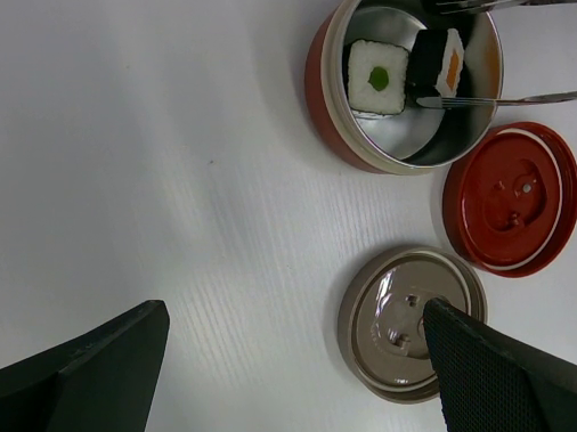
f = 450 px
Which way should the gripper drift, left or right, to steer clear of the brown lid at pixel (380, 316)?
left

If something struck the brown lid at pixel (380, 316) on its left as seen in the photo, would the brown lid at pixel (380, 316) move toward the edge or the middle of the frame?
the edge

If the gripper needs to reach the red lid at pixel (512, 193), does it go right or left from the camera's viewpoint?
right

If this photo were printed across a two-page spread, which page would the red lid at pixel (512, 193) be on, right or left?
right

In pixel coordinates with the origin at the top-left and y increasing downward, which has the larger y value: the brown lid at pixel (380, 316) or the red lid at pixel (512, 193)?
the brown lid

